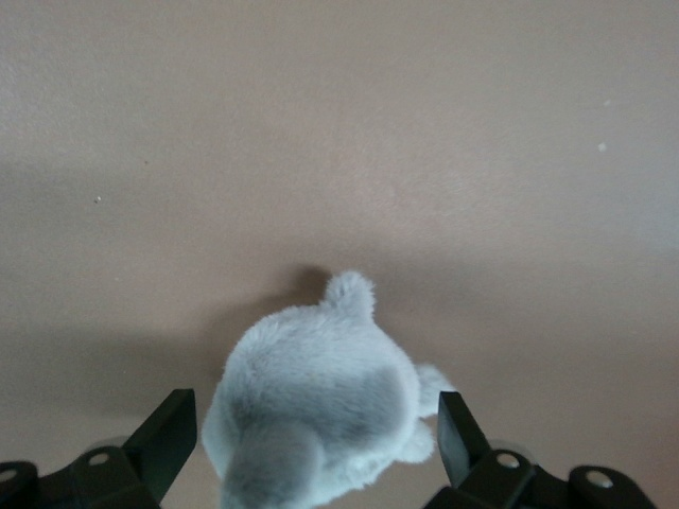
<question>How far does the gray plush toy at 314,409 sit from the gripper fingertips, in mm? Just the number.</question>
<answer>24</answer>
